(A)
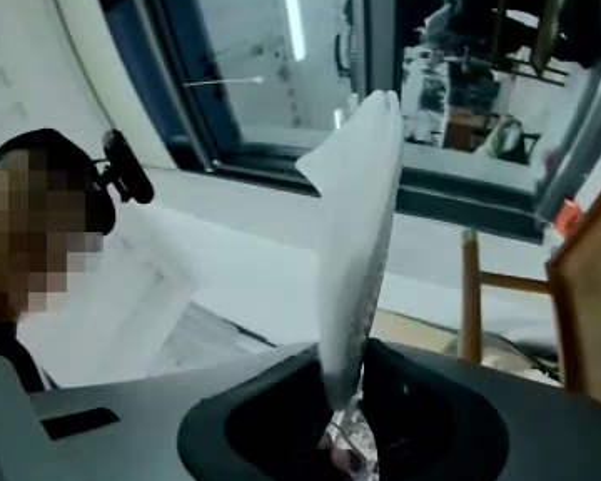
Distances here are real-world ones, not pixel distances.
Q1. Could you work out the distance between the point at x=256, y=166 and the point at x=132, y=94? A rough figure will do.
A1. 670 millimetres

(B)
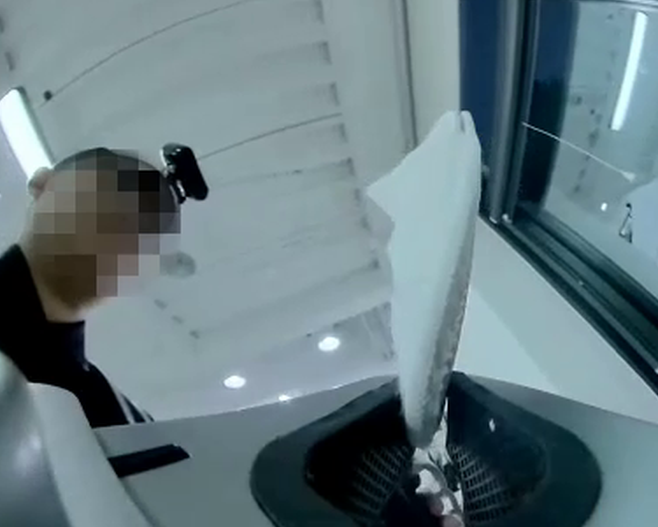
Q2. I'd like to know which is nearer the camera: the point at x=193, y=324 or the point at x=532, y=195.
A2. the point at x=532, y=195

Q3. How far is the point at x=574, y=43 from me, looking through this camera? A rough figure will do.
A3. 378 millimetres

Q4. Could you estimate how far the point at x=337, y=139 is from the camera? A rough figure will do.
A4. 1666 millimetres

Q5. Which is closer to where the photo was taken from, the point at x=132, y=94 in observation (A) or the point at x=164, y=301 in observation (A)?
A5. the point at x=132, y=94 in observation (A)

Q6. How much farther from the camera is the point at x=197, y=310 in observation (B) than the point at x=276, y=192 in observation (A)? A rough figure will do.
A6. 1377 millimetres

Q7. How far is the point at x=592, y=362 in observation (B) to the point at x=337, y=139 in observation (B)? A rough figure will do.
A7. 1756 millimetres

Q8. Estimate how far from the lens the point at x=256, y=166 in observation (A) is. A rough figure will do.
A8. 1096 millimetres

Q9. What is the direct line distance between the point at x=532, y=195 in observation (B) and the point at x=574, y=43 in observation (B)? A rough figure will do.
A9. 560 millimetres

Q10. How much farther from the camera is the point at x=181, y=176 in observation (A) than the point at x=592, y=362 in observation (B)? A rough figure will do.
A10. 820 millimetres

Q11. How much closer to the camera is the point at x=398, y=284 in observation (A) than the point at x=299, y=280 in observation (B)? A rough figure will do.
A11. 1648 millimetres

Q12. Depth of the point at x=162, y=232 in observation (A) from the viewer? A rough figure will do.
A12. 1539 millimetres

